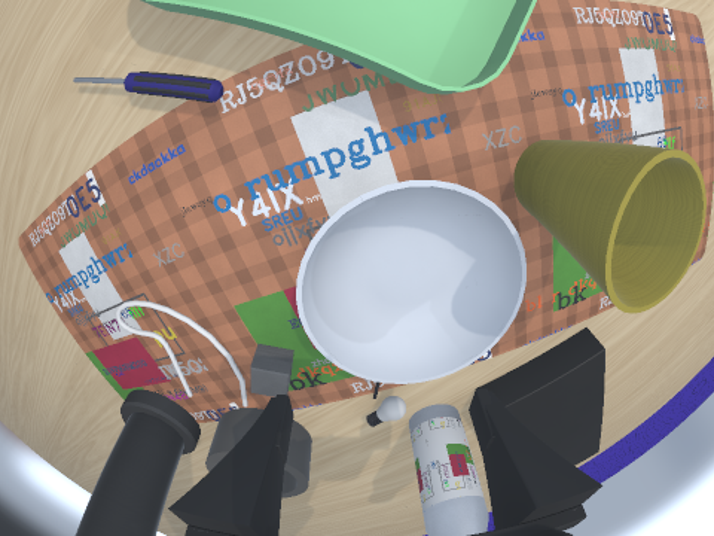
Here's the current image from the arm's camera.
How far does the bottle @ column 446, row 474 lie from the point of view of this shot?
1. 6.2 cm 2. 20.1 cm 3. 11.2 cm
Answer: 2
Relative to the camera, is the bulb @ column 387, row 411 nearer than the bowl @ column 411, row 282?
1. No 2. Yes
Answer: 1
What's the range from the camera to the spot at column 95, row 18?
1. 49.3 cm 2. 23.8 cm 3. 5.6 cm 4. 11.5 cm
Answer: 4
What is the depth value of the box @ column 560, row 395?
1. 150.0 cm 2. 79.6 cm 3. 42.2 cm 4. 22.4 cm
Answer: 4
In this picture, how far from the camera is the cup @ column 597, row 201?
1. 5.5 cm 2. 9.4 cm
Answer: 2
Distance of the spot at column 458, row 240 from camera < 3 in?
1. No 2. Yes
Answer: 1
